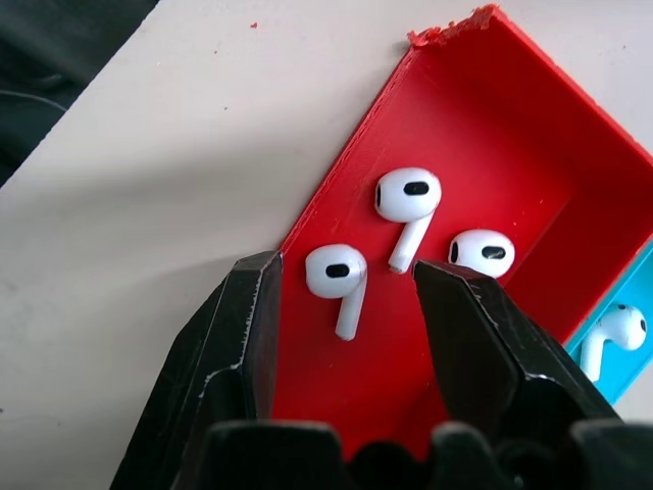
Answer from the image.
Question: How far are pixel (274, 148) and the red tray @ (491, 123) from each other? Answer in a sentence.
Answer: It comes to 64mm.

Question: Based on this photo, what's the distance between pixel (249, 146) and pixel (344, 334)? Answer in a sentence.
Answer: The distance is about 62mm.

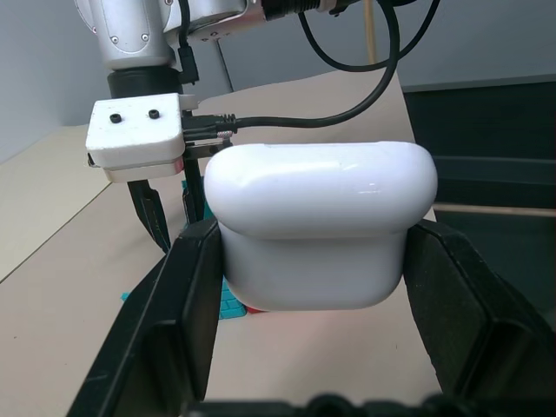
Question: How far are pixel (151, 60) and the white case @ (322, 222) from each other? Answer in a sentence.
Answer: It comes to 201mm.

Question: Based on this photo, what's the distance between pixel (473, 278) and pixel (462, 312)? Answer in a sentence.
Answer: The distance is about 7mm.

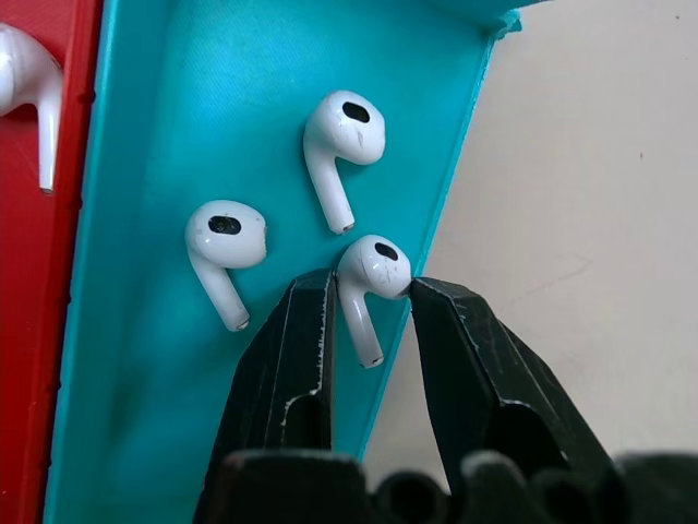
Question: How far are pixel (80, 476) and the blue tray @ (141, 415) from each other? Answer in a sentence.
Answer: It comes to 17mm.

Question: Based on this photo, what's the distance between pixel (109, 37) and pixel (280, 251)? Answer in a sentence.
Answer: The distance is about 57mm.

